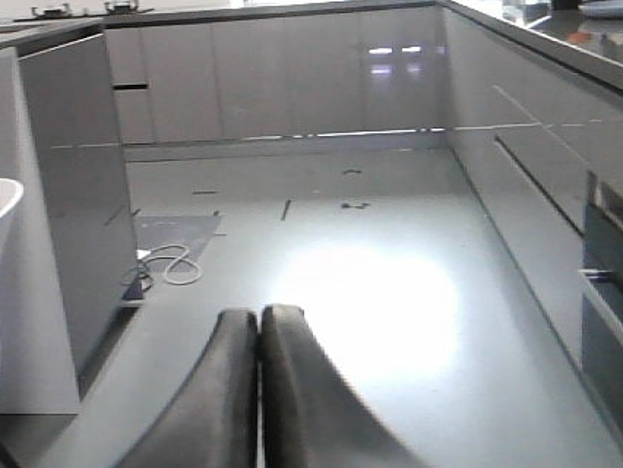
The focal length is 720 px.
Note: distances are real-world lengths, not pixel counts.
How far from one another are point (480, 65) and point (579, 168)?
3.778 ft

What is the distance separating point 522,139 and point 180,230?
146.3cm

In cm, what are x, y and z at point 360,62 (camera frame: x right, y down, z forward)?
(26.1, -91.1, 380.8)

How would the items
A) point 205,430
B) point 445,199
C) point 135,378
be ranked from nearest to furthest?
point 205,430, point 135,378, point 445,199

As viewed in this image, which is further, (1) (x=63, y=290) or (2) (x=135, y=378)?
(2) (x=135, y=378)

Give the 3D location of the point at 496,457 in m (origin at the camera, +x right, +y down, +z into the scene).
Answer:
(0.378, 0.457, 1.581)

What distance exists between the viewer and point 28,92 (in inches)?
61.02

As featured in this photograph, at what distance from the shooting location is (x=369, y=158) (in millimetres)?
3816

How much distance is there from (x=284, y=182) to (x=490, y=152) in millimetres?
1193

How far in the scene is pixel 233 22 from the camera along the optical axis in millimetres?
3773

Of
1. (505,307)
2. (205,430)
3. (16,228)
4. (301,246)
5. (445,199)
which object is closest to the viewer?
(205,430)

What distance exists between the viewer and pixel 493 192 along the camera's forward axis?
2622 mm

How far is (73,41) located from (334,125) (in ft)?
7.400

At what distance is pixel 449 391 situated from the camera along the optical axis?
1810mm

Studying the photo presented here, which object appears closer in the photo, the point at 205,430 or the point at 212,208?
the point at 205,430

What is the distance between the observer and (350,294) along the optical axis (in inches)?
91.99

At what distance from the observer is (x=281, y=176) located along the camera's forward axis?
363.1 centimetres

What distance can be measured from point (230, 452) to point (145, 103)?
4.075 metres

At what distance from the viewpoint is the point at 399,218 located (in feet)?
9.693

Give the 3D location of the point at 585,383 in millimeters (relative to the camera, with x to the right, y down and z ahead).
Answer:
(620, 337, 1748)

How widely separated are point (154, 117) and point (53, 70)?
2347 millimetres

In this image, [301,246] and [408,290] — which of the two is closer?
[408,290]

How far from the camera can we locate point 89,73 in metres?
1.941
